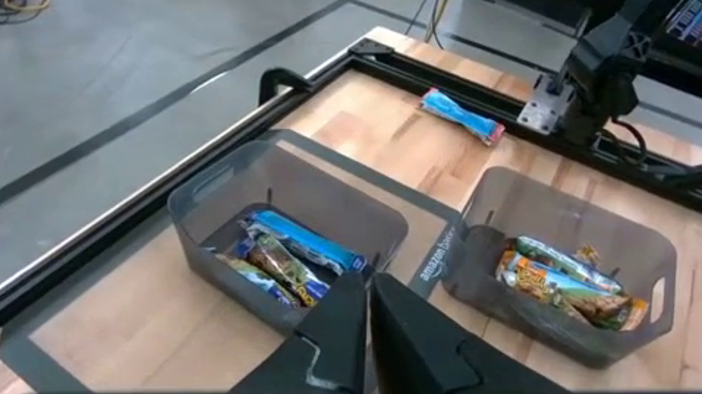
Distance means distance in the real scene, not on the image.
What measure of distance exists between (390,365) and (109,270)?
1.459ft

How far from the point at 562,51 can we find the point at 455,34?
67.5 centimetres

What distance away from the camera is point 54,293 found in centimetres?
42.4

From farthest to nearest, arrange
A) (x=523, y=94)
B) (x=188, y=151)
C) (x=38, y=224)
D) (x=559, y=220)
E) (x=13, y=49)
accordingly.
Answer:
(x=13, y=49) → (x=188, y=151) → (x=38, y=224) → (x=523, y=94) → (x=559, y=220)

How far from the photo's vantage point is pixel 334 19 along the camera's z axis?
9.767 feet

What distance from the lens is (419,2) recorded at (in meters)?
3.347

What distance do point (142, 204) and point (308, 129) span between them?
253mm

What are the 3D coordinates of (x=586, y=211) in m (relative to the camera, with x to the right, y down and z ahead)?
(0.251, 0.016, 0.520)

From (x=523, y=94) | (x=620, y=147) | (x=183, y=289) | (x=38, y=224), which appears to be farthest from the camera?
(x=38, y=224)

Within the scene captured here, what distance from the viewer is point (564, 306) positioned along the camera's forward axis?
0.453 meters

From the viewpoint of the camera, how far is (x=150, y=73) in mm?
2271

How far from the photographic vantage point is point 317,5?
10.215 ft

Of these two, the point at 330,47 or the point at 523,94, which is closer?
the point at 523,94

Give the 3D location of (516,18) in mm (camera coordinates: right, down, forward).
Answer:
(1132, -1228, 3351)

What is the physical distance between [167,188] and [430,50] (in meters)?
0.568

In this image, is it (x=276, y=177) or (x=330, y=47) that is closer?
(x=276, y=177)

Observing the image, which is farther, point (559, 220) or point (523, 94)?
point (523, 94)

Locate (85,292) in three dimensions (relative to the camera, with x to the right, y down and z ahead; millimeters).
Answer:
(-251, 90, 430)

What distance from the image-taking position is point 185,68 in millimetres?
2357

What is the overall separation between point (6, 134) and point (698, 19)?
222.0 cm

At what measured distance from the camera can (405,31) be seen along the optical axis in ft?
9.786

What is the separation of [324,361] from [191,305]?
409 millimetres

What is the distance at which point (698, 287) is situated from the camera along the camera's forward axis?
551 millimetres
